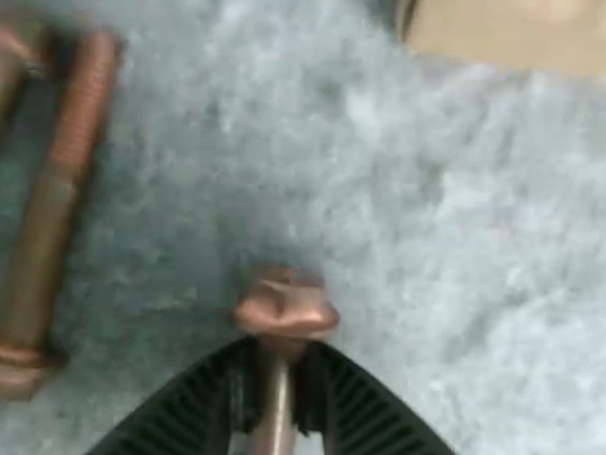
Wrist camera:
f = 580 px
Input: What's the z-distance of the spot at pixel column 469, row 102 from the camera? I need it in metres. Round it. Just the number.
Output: 0.11
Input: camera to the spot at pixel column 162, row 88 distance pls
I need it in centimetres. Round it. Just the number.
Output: 12
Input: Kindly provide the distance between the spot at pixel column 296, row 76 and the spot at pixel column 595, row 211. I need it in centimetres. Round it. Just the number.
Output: 6
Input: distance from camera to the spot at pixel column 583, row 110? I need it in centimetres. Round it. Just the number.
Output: 11
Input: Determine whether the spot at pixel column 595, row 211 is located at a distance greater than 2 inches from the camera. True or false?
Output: true
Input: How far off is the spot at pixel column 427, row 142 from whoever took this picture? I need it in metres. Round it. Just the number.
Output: 0.11
